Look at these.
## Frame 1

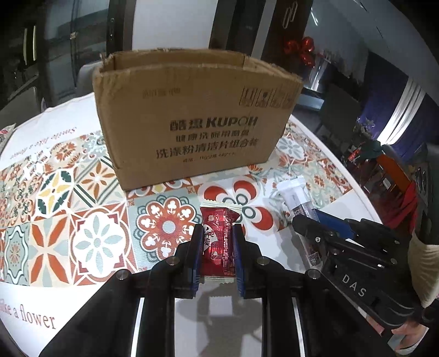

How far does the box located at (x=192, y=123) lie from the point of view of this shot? 16.1 cm.
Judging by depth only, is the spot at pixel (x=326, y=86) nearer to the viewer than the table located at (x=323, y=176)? Nope.
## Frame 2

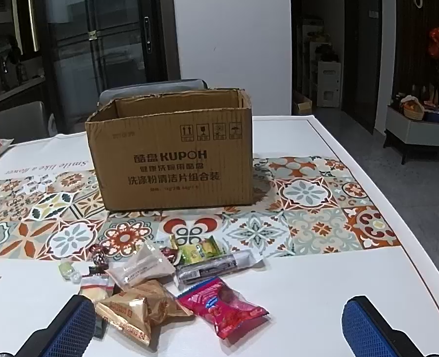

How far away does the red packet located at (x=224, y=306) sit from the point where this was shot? 26.8 cm.
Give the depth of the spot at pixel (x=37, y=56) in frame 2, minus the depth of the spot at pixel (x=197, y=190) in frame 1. 292.0 cm.
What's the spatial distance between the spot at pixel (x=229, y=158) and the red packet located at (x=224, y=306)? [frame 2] 21.3 cm.
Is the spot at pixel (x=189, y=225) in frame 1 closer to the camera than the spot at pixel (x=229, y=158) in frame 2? Yep.
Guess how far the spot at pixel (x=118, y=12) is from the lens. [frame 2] 148.1 cm.
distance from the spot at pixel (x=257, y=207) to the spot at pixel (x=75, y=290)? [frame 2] 28.7 cm.
